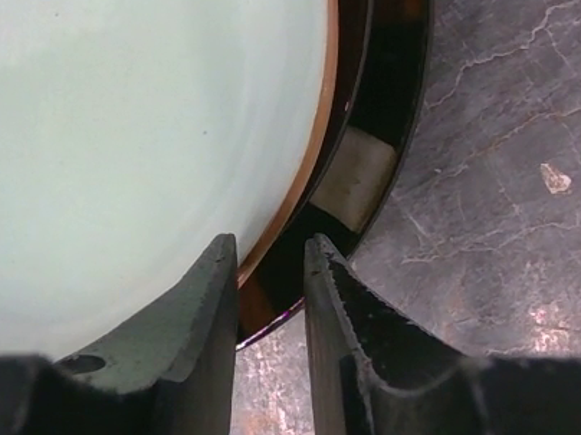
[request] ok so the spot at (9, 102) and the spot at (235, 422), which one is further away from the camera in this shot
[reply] The spot at (235, 422)
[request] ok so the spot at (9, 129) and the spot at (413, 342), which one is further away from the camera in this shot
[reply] The spot at (9, 129)
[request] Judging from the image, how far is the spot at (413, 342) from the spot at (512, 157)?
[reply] 11.3 centimeters
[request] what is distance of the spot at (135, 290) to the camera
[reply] 17.9 centimeters
